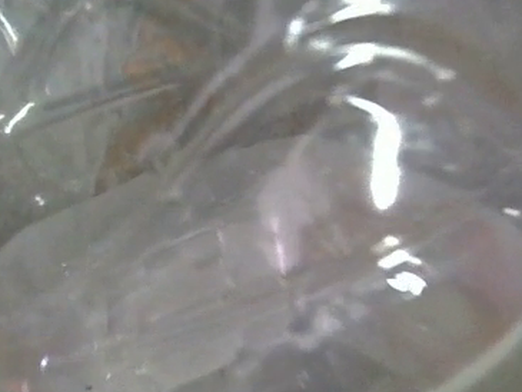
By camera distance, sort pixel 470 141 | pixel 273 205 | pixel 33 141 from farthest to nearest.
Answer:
pixel 470 141 > pixel 273 205 > pixel 33 141

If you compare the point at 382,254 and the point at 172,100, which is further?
the point at 382,254

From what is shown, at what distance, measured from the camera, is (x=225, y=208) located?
0.103 m

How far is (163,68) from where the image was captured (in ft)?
0.298

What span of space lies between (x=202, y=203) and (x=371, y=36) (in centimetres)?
4.6

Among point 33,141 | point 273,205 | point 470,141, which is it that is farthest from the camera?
point 470,141

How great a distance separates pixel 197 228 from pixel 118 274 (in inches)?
0.64

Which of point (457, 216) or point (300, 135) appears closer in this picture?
point (300, 135)

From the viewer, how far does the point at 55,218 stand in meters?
0.089

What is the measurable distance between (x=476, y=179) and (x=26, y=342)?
0.108 m

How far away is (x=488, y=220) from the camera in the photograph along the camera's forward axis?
14.3cm

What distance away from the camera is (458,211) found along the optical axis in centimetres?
13.6

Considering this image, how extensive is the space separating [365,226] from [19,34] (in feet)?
0.249

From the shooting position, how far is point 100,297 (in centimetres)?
9.4

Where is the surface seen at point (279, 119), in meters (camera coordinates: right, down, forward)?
(0.003, -0.014, 0.106)

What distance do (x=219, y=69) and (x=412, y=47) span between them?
1.74 inches

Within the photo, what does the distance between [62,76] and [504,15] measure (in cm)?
9.7

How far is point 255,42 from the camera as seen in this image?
98 mm

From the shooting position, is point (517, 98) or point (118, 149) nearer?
point (118, 149)

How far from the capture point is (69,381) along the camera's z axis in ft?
0.293

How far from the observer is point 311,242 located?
112 mm

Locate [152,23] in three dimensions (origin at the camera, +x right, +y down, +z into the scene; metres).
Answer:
(-0.017, -0.027, 0.088)

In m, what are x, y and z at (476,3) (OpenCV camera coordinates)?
(0.046, -0.041, 0.122)
